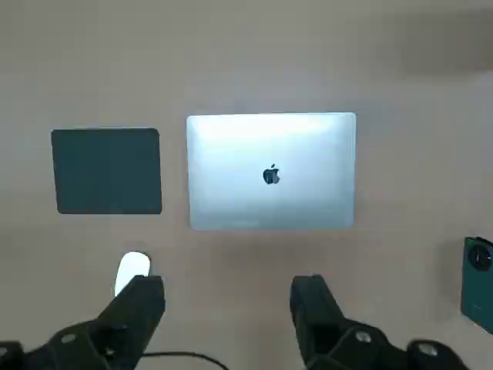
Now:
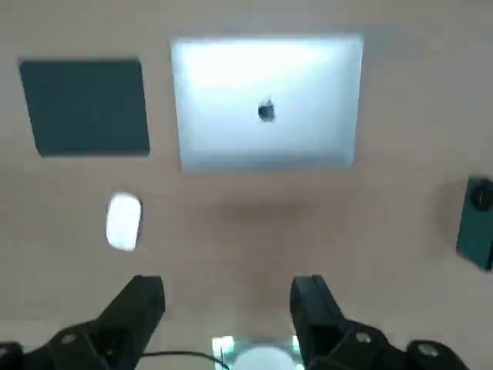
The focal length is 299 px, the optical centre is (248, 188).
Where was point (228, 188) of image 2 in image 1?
[234, 246]
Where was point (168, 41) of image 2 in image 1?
[184, 115]
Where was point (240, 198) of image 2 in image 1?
[246, 256]
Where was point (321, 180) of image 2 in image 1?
[323, 239]
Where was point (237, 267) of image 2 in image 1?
[242, 325]
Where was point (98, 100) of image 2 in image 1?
[118, 164]
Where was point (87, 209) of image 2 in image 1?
[98, 264]
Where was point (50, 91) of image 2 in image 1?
[76, 155]
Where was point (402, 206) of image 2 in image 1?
[403, 265]
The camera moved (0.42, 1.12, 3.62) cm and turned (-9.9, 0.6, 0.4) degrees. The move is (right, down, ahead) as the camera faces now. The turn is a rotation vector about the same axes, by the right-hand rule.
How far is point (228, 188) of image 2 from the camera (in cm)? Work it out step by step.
Same point in image 1: (234, 246)
Lens distortion: small
With the camera's turn undone = (234, 246) rotated by (9.9, -0.6, -0.4) degrees = (231, 194)
Parallax in y = 194 - 188 = 6 px, too small to triangulate
Depth by eye ≈ 55.4 cm
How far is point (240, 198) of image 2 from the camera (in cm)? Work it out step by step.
Same point in image 1: (246, 256)
Lens distortion: small
With the camera's turn undone = (246, 256) rotated by (9.9, -0.6, -0.4) degrees = (243, 203)
Parallax in y = 203 - 198 = 5 px, too small to triangulate
Depth by eye ≈ 55.9 cm
